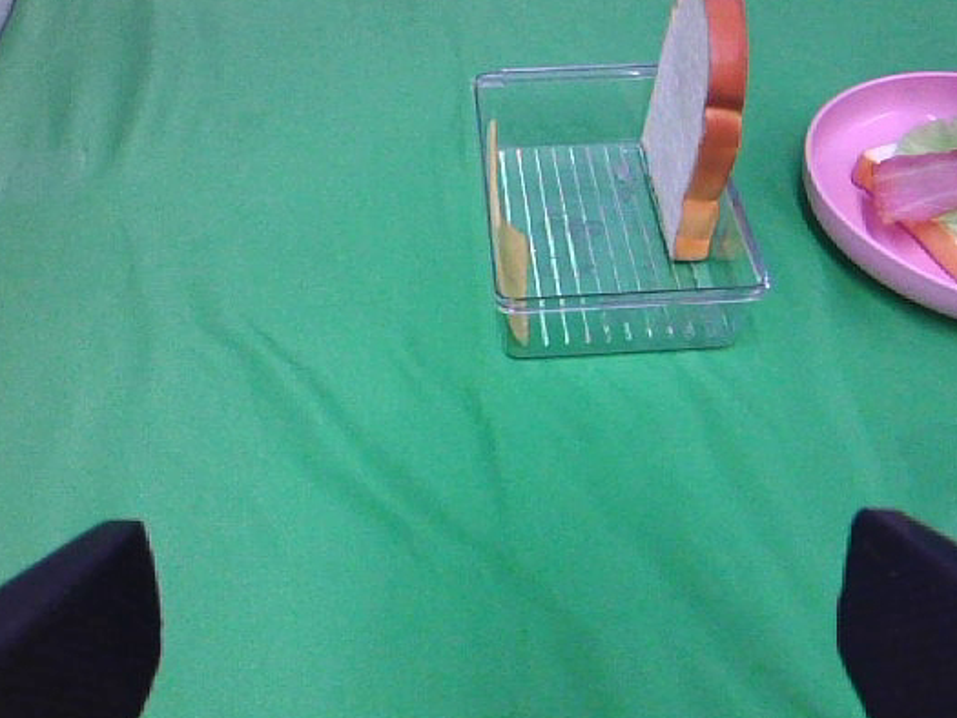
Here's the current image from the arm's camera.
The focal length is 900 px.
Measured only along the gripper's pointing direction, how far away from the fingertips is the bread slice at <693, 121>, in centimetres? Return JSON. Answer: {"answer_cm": 35.7}
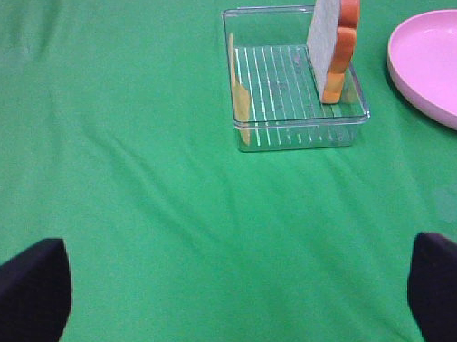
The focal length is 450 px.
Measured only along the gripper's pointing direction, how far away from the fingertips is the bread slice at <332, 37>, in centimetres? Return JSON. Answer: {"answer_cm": 35.8}
